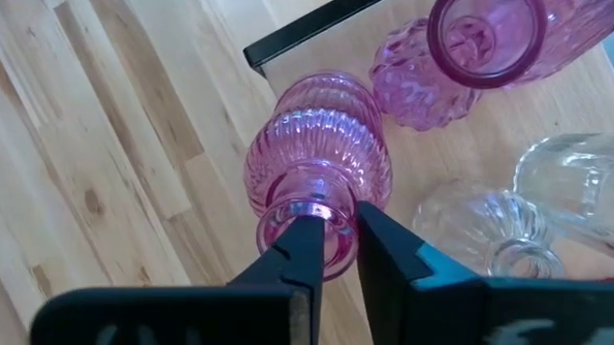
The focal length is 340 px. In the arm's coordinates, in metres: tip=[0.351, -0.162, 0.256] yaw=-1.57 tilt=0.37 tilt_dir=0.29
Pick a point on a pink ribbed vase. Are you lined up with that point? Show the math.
Pink ribbed vase: pixel (320, 159)
Going straight down, the gripper lands at: (340, 216)
Offset right in the picture ≈ -0.007 m
Offset up in the picture ≈ 0.018 m
Picture right, in the arm's axes = (cos(yaw), sin(yaw)) = (cos(-1.57), sin(-1.57)) = (0.001, -1.000)
Picture up, in the arm's axes = (-sin(yaw), cos(yaw)) = (1.000, 0.001)
Move = offset right × picture right + offset up × picture up = -0.007 × (0.001, -1.000) + 0.018 × (1.000, 0.001) = (0.018, 0.007) m
New position = tip + move = (0.351, -0.162) + (0.018, 0.007) = (0.369, -0.155) m
Distance to move = √(0.018² + 0.007²) = 0.019 m
Lined up (within 0.02 m)? 0.019 < 0.02, so yes
